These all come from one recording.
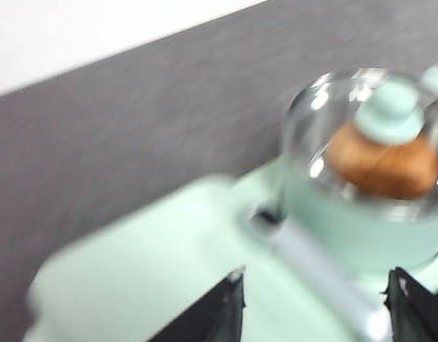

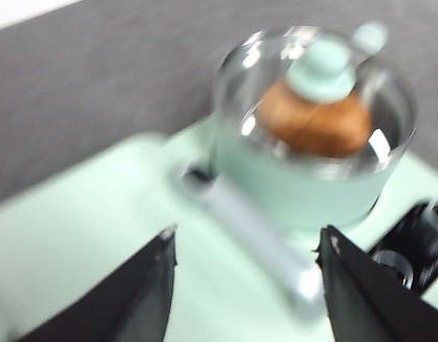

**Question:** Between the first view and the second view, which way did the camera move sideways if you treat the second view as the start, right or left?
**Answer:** Left

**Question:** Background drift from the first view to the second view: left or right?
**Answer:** Left

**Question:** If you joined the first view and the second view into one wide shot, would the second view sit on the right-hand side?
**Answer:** Yes

